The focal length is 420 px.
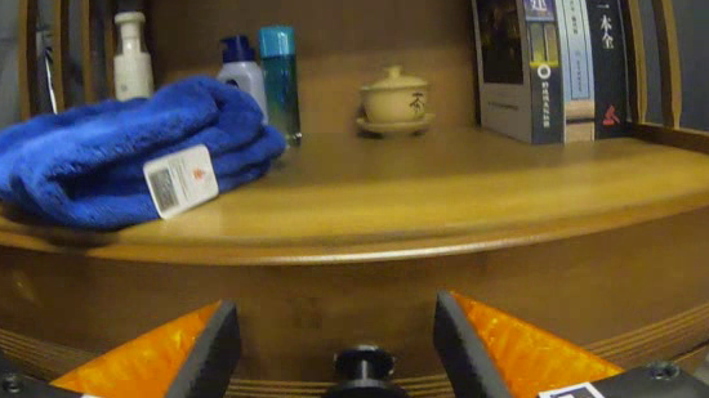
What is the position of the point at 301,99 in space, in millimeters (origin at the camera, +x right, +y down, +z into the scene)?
(-71, -151, 544)

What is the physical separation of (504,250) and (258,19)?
484 mm

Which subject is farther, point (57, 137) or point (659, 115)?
point (659, 115)

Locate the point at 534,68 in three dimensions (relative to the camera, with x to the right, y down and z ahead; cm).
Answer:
(16.4, -12.8, 33.8)

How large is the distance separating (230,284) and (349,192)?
105 millimetres

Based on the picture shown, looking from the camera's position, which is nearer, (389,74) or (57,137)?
(57,137)

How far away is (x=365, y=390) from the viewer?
16.5 cm

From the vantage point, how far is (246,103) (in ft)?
0.913

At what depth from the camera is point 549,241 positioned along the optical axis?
0.184 meters

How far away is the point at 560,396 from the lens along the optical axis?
0.077 m

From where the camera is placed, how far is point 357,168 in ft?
1.082

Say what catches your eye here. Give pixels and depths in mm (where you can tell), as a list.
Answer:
- pump bottle (130,56): 409 mm
- lidded cup (395,101): 441 mm
- cabinet (348,290): 188 mm
- countertop (477,187): 249 mm
- drawer knob (362,387)
- folded towel (129,155): 200 mm

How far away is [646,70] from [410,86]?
249 millimetres

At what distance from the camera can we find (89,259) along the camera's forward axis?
7.41 inches

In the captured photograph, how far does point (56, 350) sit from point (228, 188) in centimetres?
18.4

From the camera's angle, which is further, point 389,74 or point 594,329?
point 389,74

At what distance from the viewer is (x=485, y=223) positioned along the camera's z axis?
19.2 centimetres

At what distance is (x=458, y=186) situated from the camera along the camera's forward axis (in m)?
0.256
